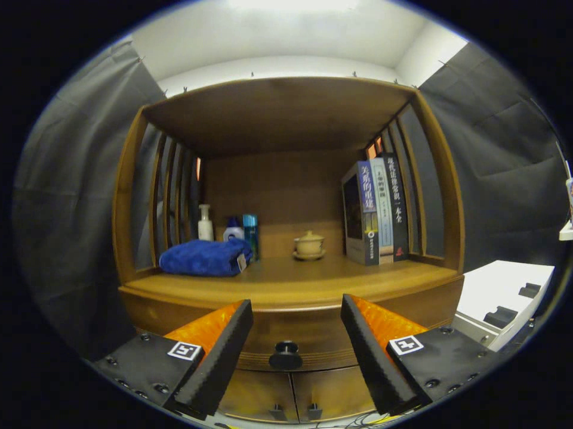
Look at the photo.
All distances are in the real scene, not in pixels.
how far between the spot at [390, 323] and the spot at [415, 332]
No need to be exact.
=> 2 cm
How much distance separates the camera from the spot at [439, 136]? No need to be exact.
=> 24 cm
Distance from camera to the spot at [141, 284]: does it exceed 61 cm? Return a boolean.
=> false
